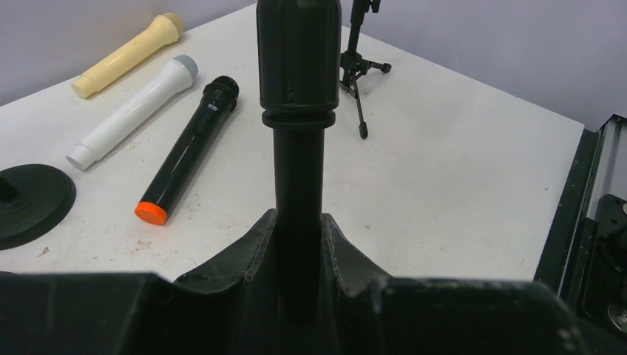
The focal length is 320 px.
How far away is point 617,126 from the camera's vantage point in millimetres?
530

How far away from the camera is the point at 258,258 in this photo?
0.089 meters

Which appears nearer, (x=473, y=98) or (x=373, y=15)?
(x=473, y=98)

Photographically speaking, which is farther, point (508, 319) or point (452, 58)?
point (452, 58)

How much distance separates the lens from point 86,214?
14.26 inches

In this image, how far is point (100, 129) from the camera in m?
0.407

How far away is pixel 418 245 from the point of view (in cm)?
36.3

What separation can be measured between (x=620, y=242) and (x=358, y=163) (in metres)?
0.299

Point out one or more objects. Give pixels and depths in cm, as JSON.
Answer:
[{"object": "small tripod", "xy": [357, 66], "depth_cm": 49.1}, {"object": "white microphone", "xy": [134, 111], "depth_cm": 43.8}]

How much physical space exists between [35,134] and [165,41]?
0.865 feet

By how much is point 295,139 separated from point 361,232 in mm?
289

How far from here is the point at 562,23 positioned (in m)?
0.509

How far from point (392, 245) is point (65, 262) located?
0.346 m

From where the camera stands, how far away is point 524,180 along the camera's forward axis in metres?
0.437

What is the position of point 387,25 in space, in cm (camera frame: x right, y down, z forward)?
(16.3, -33.7, 68.9)

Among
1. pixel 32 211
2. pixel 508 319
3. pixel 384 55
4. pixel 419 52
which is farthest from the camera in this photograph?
pixel 419 52

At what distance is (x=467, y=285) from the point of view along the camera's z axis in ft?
0.109

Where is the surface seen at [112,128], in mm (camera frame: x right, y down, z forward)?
(-261, -70, 415)
